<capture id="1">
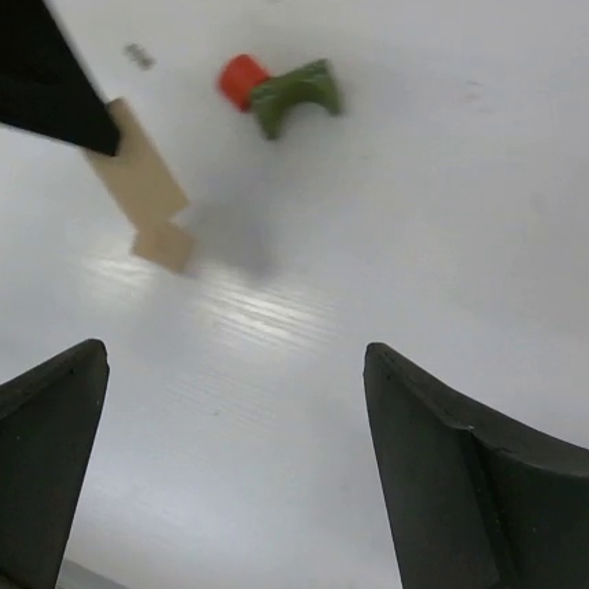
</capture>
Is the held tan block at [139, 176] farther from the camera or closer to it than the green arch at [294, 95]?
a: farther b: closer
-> b
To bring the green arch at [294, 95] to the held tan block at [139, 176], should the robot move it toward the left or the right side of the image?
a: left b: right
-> a
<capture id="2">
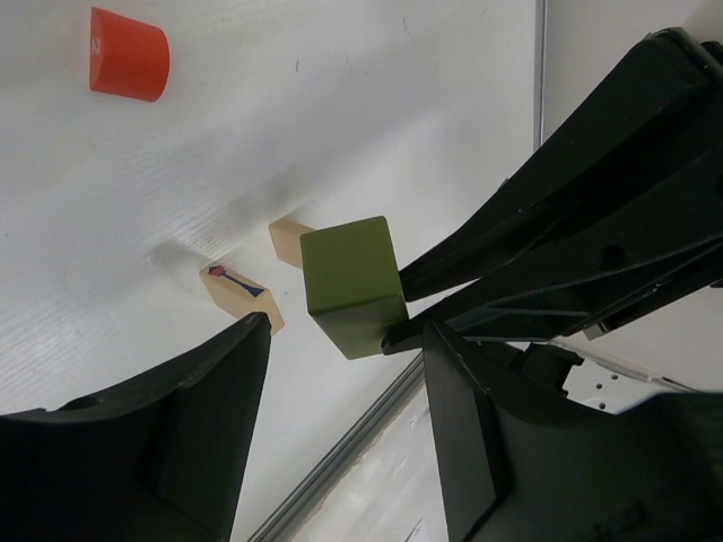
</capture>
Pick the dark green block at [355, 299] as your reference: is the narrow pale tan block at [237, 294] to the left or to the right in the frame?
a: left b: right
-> a
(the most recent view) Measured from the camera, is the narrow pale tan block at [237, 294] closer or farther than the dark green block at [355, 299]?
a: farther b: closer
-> a
